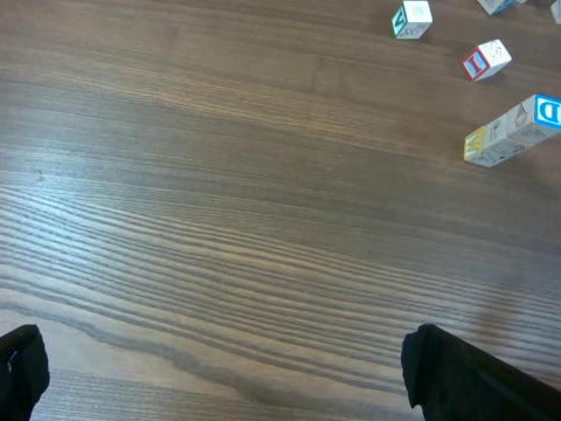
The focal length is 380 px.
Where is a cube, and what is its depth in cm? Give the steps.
Pixel: (410, 21)
Opposite edges: (393, 19), (431, 19)
Span in pixels = 431 - 393 = 38 px
Actual span ~ 4.1 cm
Distance from the camera = focal length * actual span / span in pixels = 380 * 4.1 / 38 = 41.0 cm
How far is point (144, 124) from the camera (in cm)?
39.7
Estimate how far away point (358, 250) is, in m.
0.381
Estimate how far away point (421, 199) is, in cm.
40.1
